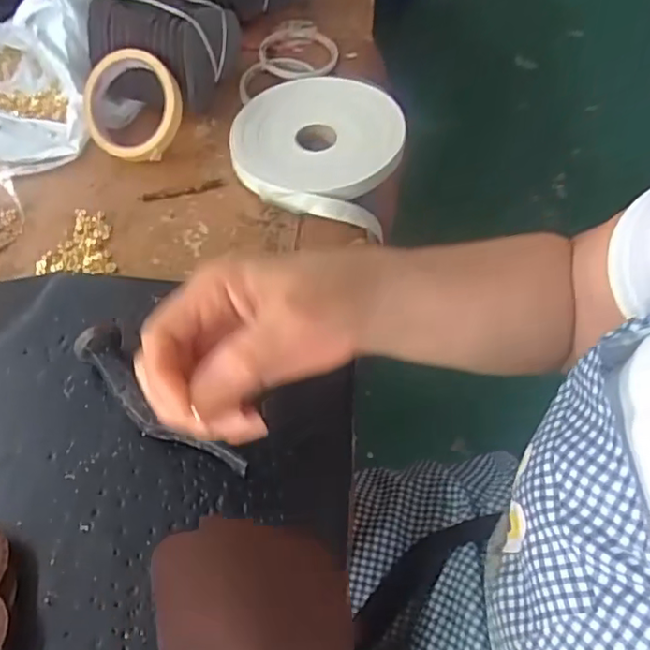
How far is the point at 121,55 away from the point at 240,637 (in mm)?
521

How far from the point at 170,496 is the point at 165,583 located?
0.124 meters

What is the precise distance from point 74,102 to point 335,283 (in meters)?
0.424

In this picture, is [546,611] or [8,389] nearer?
[546,611]

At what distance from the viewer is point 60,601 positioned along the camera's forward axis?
32.4 cm

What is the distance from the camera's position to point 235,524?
0.283m

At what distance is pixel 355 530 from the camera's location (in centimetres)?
47.9

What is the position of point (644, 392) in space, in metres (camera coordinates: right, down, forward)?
(0.142, 0.033, 0.282)

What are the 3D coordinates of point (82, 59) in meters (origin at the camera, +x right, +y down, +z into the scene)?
(-0.244, -0.262, 0.594)

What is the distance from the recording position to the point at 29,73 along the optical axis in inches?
25.76

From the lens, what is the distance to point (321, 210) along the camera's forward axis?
542mm

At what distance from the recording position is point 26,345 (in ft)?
1.398

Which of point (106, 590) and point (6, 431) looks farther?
point (6, 431)

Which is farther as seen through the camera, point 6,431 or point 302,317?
point 6,431

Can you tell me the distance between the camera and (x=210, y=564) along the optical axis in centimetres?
26.6

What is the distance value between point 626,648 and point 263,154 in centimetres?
47.1

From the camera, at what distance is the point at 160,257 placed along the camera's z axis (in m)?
0.518

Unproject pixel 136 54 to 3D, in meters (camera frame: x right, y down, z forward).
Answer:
(-0.178, -0.248, 0.560)

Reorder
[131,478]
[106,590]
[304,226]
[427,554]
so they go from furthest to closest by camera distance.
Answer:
[304,226], [427,554], [131,478], [106,590]

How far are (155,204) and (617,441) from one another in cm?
43.3

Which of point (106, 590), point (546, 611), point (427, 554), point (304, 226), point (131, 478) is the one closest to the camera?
point (546, 611)

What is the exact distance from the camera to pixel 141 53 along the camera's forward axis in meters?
0.554

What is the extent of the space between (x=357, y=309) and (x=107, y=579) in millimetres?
226
